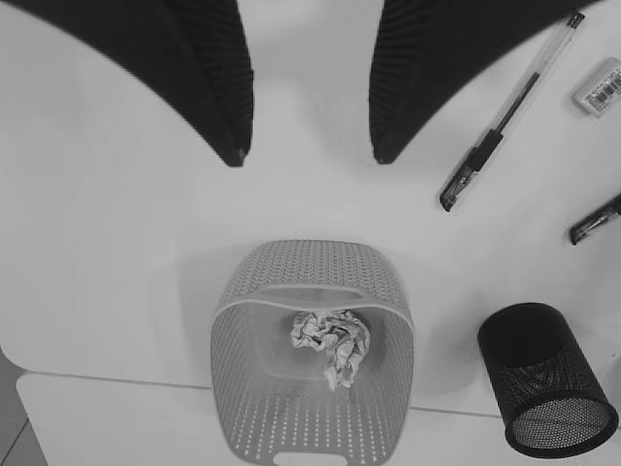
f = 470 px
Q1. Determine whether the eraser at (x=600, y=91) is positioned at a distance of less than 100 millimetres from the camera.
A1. no

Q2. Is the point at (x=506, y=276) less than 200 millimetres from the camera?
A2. no

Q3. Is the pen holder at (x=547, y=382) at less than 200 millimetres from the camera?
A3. no

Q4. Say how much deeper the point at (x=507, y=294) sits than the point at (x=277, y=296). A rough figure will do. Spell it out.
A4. one hundred five millimetres

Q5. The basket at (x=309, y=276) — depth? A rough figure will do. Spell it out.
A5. three hundred thirty-eight millimetres

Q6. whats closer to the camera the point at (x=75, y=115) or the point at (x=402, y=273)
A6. the point at (x=75, y=115)

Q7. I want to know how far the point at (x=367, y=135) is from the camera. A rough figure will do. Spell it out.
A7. three hundred forty-five millimetres

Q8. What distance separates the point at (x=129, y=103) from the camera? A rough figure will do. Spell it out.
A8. three hundred thirty-six millimetres

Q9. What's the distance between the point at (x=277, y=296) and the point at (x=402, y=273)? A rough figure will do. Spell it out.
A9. one hundred forty-two millimetres

